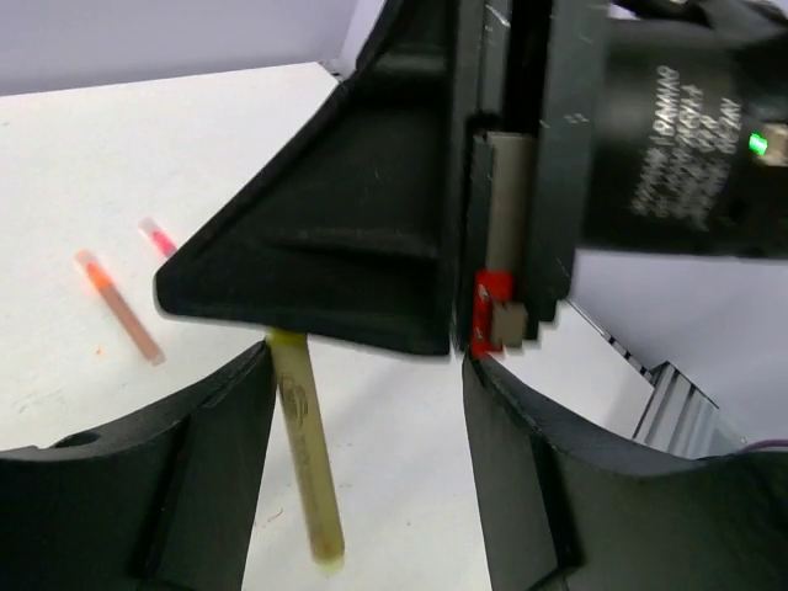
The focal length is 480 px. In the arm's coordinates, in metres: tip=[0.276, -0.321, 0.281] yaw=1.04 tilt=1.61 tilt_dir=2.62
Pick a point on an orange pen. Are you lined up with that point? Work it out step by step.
Orange pen: at (96, 276)
Where the gripper would land if lowered straight down: (373, 356)
Offset right in the picture ≈ -0.155 m
Offset up in the picture ≈ 0.193 m
Picture right, in the arm's axes = (cos(yaw), sin(yaw)) = (cos(1.04), sin(1.04)) = (0.506, 0.862)
Picture up, in the arm's axes = (-sin(yaw), cos(yaw)) = (-0.862, 0.506)
Move = offset right × picture right + offset up × picture up = -0.155 × (0.506, 0.862) + 0.193 × (-0.862, 0.506) = (-0.245, -0.036) m
Target = tip + move = (0.276, -0.321) + (-0.245, -0.036) = (0.031, -0.357) m
Length of the move = √((-0.245)² + (-0.036)²) = 0.248 m
Lined up (within 0.02 m)? 0.248 ≥ 0.02, so no
